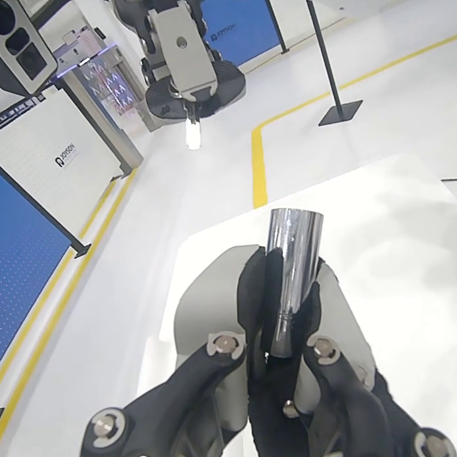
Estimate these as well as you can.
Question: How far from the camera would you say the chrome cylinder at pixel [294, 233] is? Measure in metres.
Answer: Its depth is about 0.11 metres.

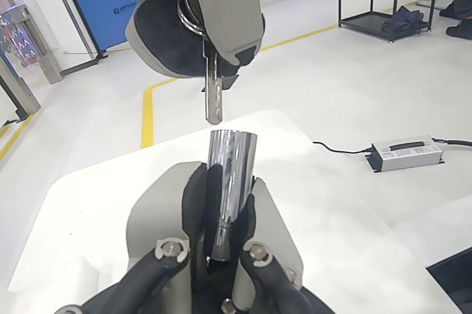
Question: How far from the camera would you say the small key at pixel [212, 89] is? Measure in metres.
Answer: Its depth is about 0.12 metres.

